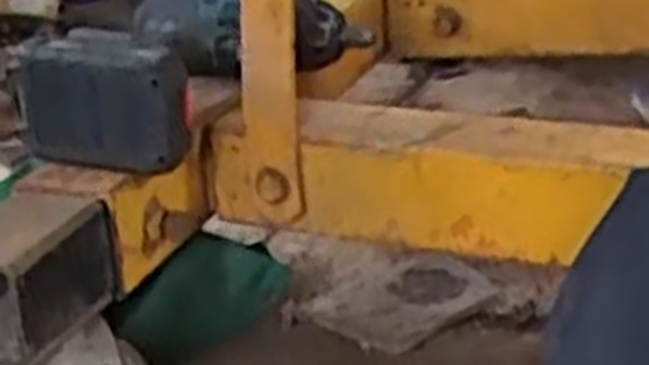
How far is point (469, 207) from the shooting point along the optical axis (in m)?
0.782

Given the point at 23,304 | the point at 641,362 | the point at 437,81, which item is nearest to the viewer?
the point at 641,362

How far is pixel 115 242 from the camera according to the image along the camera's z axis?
2.503 feet

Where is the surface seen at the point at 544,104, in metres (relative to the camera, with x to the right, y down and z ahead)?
(0.238, -0.085, 1.359)

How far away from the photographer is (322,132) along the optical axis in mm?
809

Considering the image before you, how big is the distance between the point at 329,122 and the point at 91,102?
0.529 ft

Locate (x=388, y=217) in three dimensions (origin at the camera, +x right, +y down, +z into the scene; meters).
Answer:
(0.041, 0.023, 0.813)

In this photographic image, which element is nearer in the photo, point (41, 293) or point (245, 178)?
point (41, 293)

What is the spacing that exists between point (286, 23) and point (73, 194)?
170mm

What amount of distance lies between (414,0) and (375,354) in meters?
0.400

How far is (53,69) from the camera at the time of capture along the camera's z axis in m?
0.751

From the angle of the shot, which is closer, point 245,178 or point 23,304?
point 23,304

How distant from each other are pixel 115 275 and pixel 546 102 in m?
0.706

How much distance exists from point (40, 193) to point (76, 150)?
1.34 inches

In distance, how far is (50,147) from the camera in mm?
767

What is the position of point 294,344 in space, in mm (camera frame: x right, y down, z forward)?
(-21, 115, 902)

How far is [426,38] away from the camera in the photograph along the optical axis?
1.180 m

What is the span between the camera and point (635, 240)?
46.4 cm

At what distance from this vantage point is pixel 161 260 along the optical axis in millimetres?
809

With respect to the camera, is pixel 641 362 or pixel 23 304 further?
pixel 23 304

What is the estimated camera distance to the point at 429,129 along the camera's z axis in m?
0.799

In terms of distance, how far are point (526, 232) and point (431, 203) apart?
0.201 feet

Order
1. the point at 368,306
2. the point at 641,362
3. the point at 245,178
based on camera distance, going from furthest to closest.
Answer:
the point at 368,306 → the point at 245,178 → the point at 641,362
